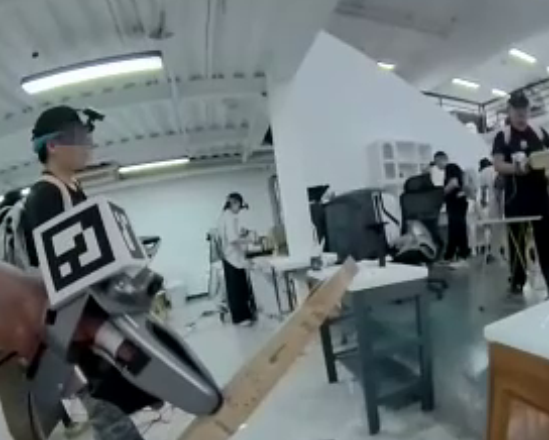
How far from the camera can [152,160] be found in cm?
496.7

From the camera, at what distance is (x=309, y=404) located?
5.265 ft

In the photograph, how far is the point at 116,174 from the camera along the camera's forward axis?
5.082 meters

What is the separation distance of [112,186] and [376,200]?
13.964ft

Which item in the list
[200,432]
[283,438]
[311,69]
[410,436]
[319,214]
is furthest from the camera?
[311,69]

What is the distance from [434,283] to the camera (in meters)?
2.580

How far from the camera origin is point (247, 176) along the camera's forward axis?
5.469 m

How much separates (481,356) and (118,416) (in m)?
1.748

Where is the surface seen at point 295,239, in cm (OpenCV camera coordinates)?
(20.9, 19.1, 313.7)

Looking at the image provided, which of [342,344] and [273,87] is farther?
[273,87]

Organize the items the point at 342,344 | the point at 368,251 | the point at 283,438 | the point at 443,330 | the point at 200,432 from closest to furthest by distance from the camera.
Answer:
the point at 200,432
the point at 283,438
the point at 443,330
the point at 342,344
the point at 368,251

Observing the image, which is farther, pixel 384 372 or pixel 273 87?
pixel 273 87

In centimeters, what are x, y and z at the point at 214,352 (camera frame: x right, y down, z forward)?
(-61.0, 121.5, 277.6)

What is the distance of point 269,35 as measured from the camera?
2.745m

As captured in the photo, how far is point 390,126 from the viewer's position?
4.090 meters

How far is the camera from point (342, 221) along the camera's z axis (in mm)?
2852

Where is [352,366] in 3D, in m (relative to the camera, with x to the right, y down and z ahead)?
(0.455, 0.904, 1.700)

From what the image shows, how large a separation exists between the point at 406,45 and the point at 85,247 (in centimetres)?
579.9

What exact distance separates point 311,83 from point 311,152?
34.55 inches

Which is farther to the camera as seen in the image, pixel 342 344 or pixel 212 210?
pixel 212 210

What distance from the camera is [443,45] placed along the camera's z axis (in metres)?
4.617

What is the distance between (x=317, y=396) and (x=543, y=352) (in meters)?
1.579

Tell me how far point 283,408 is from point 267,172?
4.362 meters
